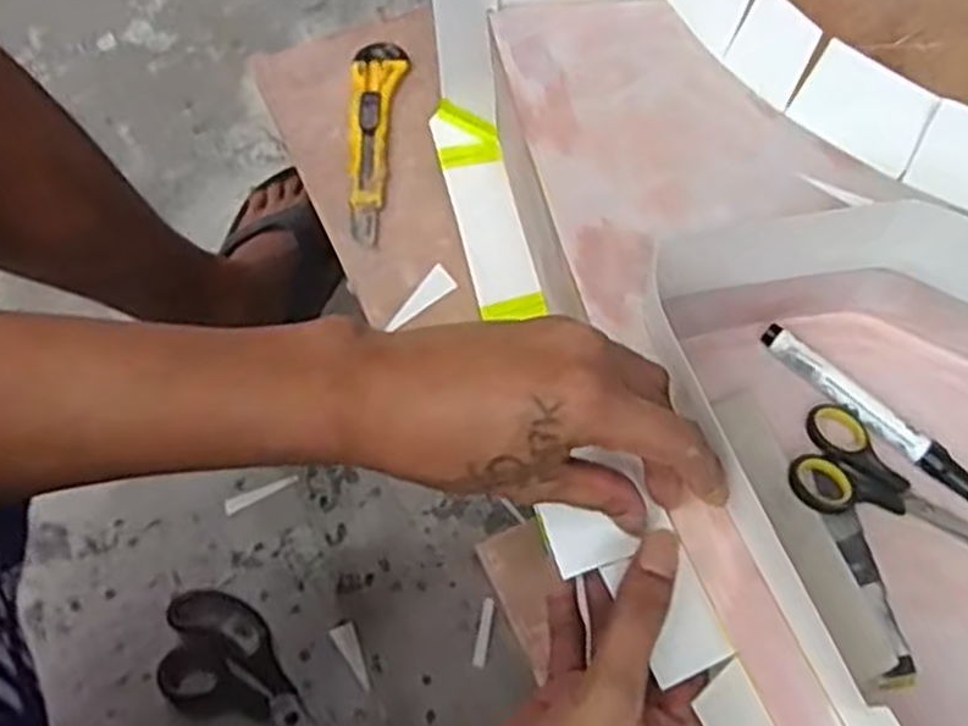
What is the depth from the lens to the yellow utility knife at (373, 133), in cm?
63.7
